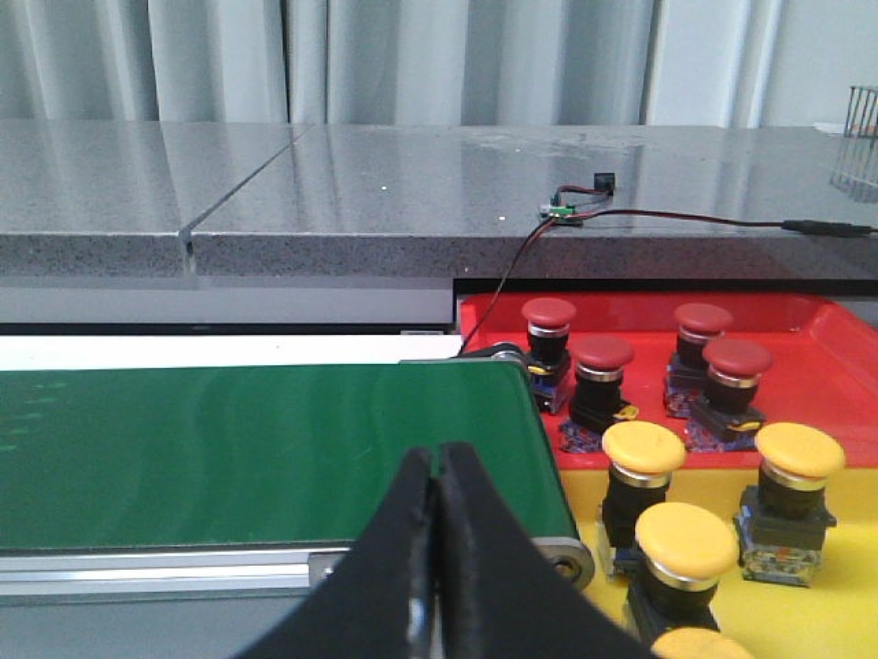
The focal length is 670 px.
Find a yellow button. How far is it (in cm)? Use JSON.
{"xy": [800, 449], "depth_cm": 32.0}
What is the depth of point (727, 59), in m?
1.120
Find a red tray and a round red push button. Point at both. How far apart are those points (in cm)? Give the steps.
Red tray: pixel (821, 380), depth ≈ 52.7 cm
Round red push button: pixel (543, 312), depth ≈ 46.0 cm
Offset in the image plane ≈ 23.0 cm
Depth offset = 52.7 - 46.0 = 6.7 cm
Total distance = sqrt(offset in the image plane^2 + depth offset^2) = sqrt(23.0^2 + 6.7^2) = 24.0 cm
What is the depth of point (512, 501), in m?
0.295
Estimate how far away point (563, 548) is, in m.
0.271
